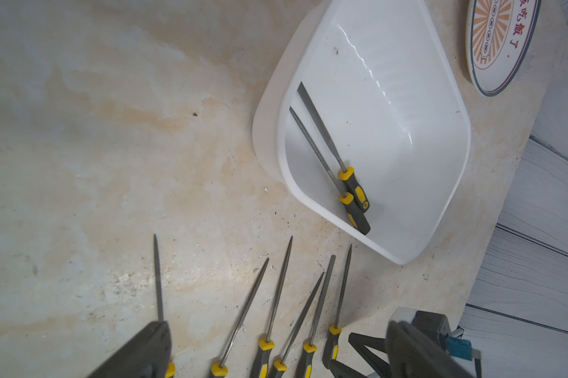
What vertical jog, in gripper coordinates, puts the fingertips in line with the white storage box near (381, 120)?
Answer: up by 3.8 centimeters
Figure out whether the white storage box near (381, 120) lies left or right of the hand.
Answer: right
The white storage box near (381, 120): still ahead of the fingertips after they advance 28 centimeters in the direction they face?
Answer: no
